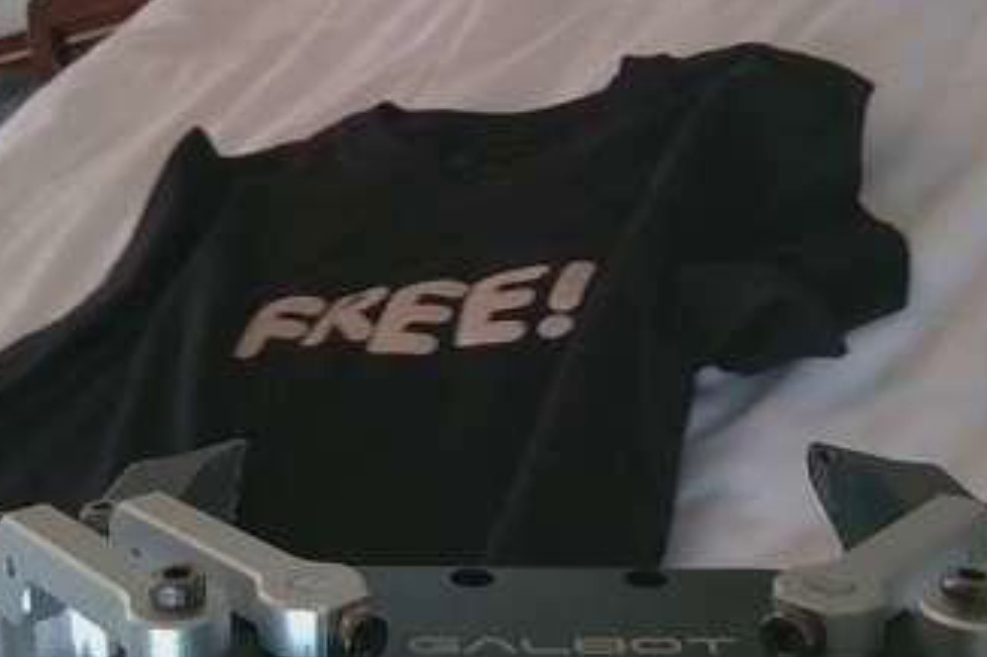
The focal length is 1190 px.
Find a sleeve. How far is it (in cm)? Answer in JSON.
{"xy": [785, 261], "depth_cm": 46.8}
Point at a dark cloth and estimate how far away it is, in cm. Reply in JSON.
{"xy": [449, 319], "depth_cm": 52.7}
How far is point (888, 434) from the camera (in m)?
0.403
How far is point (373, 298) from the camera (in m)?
0.565
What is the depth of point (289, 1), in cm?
119.5
